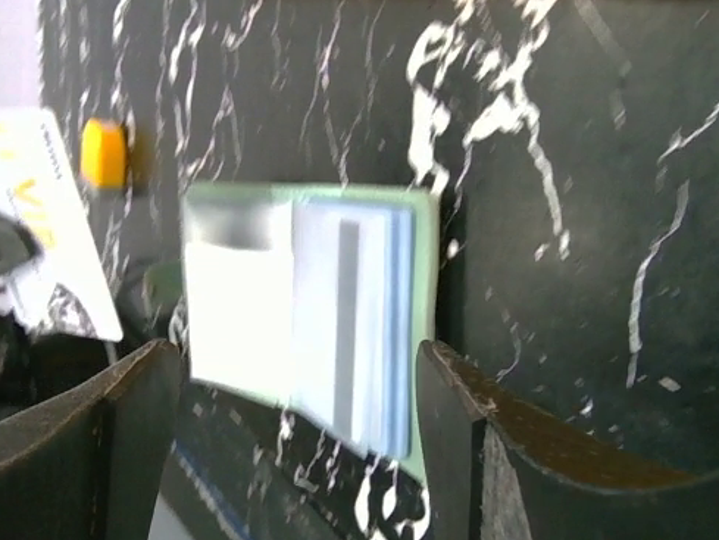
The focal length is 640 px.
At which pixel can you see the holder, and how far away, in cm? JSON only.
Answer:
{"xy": [297, 355], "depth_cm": 27.8}

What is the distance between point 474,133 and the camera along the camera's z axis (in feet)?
0.673

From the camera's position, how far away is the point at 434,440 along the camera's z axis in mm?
116

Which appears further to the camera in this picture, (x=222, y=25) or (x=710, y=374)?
(x=222, y=25)

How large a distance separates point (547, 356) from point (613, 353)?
0.021 metres

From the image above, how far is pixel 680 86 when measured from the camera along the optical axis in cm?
15.5

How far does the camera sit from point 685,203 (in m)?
0.157

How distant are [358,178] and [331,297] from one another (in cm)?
4.8

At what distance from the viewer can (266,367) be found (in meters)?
0.305

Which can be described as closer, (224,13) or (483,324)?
(483,324)

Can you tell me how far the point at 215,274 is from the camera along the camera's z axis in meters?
0.299

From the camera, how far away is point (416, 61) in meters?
0.221

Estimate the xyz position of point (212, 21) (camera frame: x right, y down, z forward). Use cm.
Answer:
(-7.8, -13.2, 33.5)

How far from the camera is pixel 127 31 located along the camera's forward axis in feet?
1.425

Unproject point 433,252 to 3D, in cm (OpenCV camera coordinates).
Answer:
(2.4, -0.6, 21.7)

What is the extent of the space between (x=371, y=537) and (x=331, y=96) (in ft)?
0.609

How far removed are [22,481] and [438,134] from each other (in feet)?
0.577

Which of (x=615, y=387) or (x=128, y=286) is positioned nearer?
(x=615, y=387)
